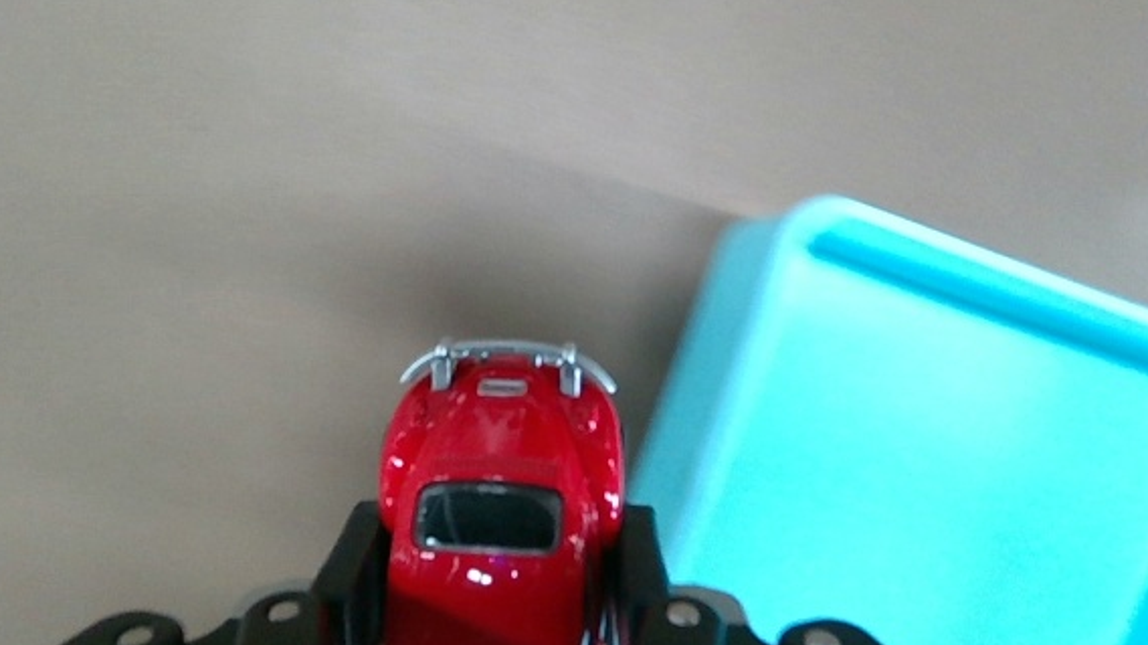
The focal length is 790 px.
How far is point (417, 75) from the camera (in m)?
0.295
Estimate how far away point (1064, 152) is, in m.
0.307
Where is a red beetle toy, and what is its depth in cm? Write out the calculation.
Pixel: (498, 536)
Edge pixels: (393, 543), (613, 543)
Size in the image = 613 − 393 = 220 px
Real size ≈ 3.8 cm
Depth = focal length × real size / size in the image = 790 × 3.8 / 220 = 13.6 cm
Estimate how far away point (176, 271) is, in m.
0.300
